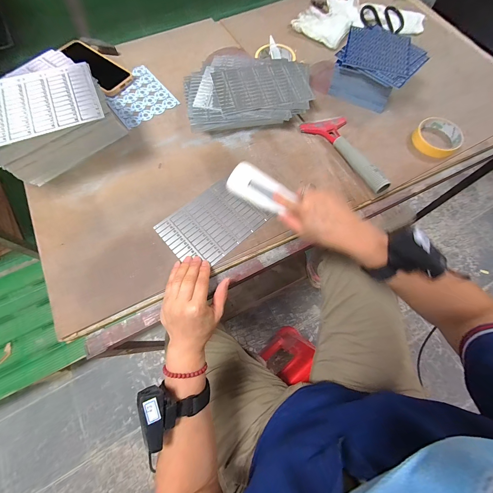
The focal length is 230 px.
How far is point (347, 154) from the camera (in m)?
0.428
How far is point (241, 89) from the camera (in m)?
0.475
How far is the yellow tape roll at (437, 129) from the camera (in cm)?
46.2
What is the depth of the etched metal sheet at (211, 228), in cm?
40.4
